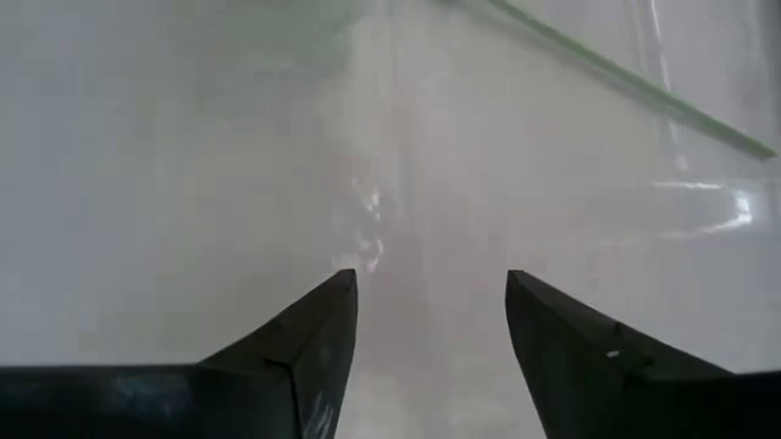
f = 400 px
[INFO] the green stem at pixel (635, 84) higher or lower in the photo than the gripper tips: Higher.
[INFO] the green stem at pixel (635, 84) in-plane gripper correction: Right by 0.130 m; up by 0.050 m.
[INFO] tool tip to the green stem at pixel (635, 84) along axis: 0.147 m.
